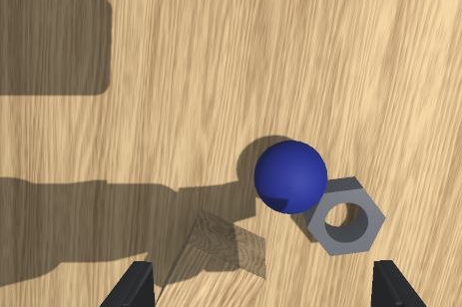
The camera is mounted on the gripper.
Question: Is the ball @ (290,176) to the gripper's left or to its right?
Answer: right

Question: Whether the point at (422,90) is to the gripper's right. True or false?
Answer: true

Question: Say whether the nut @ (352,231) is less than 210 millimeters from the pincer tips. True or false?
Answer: true

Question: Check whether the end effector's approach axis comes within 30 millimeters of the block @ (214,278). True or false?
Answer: false

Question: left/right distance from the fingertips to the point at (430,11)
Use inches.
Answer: 3.6 inches to the right

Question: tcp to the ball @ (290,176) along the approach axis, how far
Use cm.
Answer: 6.6 centimeters

